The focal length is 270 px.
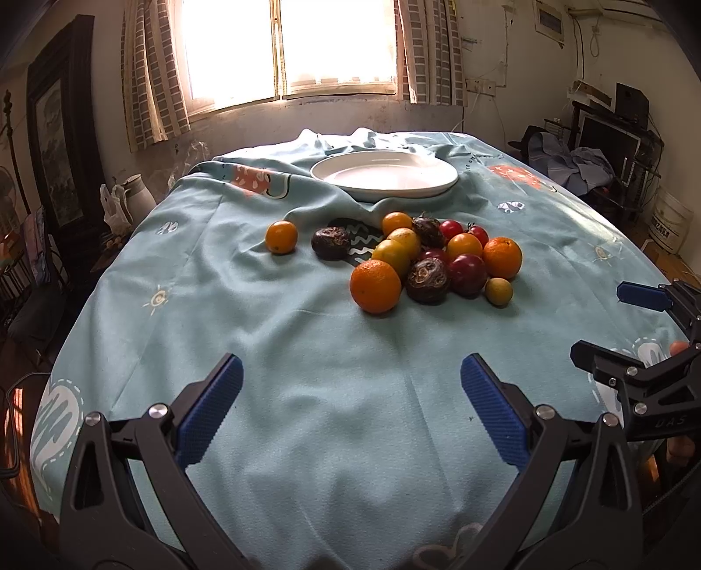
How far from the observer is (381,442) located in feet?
0.455

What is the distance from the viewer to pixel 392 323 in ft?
0.722

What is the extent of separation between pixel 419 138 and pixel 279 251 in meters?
0.640

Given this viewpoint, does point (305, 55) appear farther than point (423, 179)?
Yes

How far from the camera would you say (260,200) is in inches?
15.64

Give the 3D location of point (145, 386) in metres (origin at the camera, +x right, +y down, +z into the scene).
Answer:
(-0.178, 0.094, 0.169)

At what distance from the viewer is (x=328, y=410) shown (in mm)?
159

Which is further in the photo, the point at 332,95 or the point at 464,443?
the point at 332,95

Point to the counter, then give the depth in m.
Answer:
(184,281), 0.272 m

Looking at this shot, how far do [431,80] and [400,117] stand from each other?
29.3 centimetres

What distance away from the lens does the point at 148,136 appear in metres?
0.786

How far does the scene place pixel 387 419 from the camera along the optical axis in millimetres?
151

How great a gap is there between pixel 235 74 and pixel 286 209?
3.536ft

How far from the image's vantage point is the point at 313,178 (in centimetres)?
37.5

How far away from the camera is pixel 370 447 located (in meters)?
0.137

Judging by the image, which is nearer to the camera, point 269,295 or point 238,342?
point 238,342

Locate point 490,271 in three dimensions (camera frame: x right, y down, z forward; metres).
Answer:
(0.144, -0.007, 0.250)

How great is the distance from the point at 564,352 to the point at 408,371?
140 millimetres
